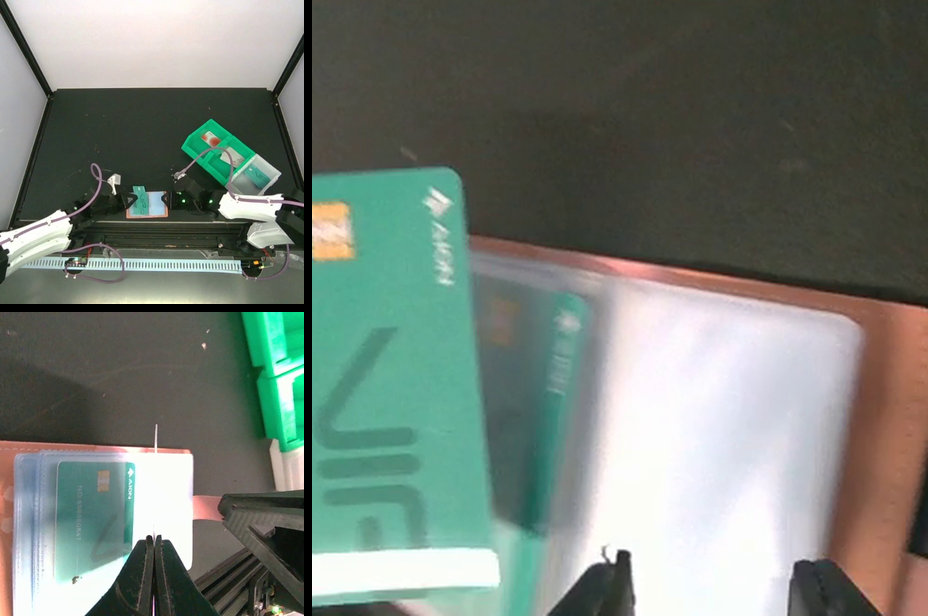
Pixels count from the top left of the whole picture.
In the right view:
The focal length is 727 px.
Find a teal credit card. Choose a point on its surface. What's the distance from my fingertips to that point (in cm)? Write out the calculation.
Where the fingertips would meet: pixel (712, 600), depth ≈ 9.6 cm
Teal credit card: pixel (338, 383), depth ≈ 14.1 cm
Forward = object depth - fingertip depth = 14.1 - 9.6 = 4.5 cm
Right of the fingertips ≈ -7.2 cm
Down from the fingertips ≈ -2.6 cm
Total distance = √(forward² + right² + down²) = √(4.5² + (-7.2)² + (-2.6)²) = 8.9 cm
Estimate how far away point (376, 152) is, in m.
0.23
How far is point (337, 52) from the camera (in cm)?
24.5
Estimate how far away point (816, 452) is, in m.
0.12
